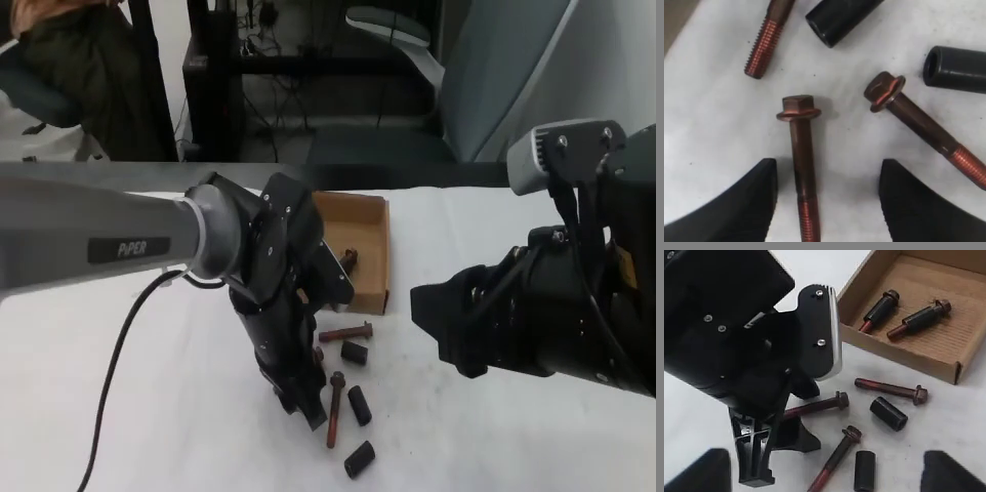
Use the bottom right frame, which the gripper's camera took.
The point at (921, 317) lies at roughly 16.1 inches from the camera.
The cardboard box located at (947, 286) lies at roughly 17.4 inches from the camera.
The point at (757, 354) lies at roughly 10.3 inches from the camera.
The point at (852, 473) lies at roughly 13.8 inches from the camera.
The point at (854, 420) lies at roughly 14.9 inches from the camera.
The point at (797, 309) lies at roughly 10.5 inches from the camera.
